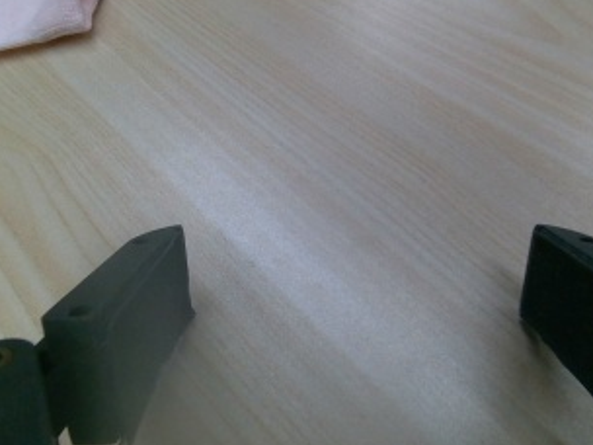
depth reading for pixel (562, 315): 0.078 m
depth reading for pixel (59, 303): 0.063 m
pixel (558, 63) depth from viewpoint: 0.139 m
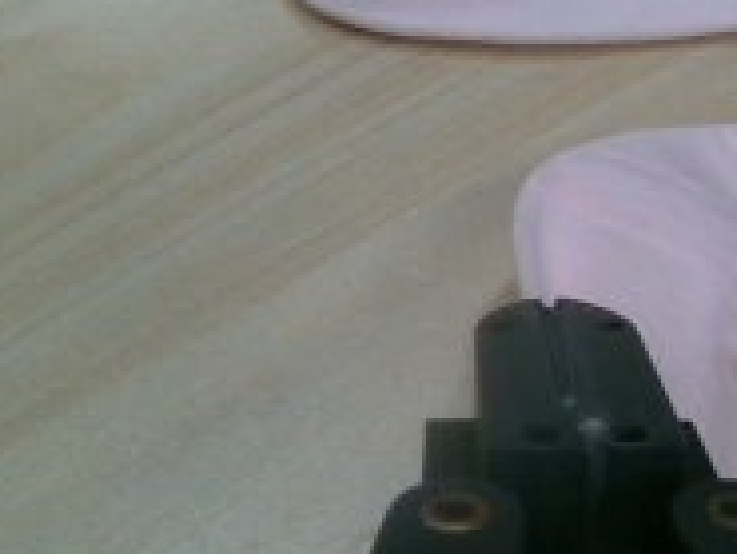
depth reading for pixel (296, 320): 0.141 m
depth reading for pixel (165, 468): 0.129 m
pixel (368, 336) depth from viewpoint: 0.140 m
